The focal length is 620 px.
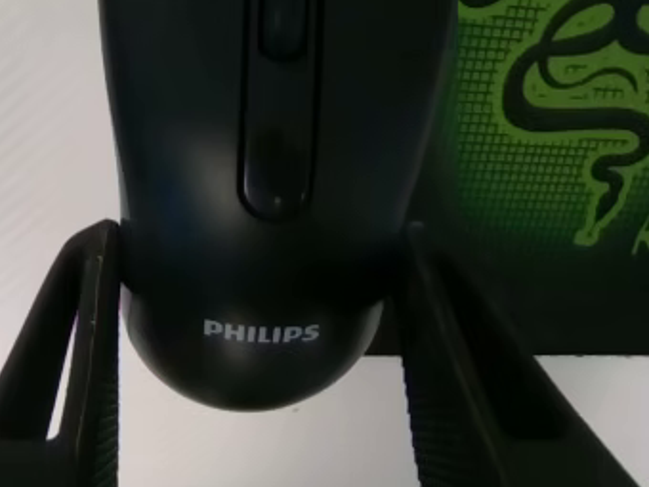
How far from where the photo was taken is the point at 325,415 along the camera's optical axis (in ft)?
0.921

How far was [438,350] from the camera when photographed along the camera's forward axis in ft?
0.325

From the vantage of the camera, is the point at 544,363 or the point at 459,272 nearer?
the point at 459,272

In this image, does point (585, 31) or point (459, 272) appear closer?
point (459, 272)

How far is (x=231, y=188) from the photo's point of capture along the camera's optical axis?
0.098 metres

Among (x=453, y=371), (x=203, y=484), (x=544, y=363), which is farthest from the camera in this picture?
(x=544, y=363)

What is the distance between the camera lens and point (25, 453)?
0.070 m

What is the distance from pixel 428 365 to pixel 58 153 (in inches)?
6.05

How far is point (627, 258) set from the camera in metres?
0.288

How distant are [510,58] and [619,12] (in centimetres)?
4.0

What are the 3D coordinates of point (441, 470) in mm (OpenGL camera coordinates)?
(17, -34, -96)

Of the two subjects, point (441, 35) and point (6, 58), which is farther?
point (6, 58)

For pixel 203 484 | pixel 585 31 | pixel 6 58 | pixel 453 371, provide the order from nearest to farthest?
pixel 453 371, pixel 6 58, pixel 585 31, pixel 203 484

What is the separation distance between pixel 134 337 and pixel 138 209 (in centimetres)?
3.1

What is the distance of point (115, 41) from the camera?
0.303 ft

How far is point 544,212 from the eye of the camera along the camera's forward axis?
0.876 feet

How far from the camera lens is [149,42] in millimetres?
90

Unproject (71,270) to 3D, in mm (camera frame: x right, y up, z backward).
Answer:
(-45, -5, -105)

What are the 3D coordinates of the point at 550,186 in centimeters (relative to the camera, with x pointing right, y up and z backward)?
(8.6, 2.2, -26.2)

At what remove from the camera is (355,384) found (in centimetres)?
27.8

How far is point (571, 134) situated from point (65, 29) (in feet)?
0.617

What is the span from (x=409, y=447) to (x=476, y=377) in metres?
0.227

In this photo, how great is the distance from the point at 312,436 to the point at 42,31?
20.2 cm
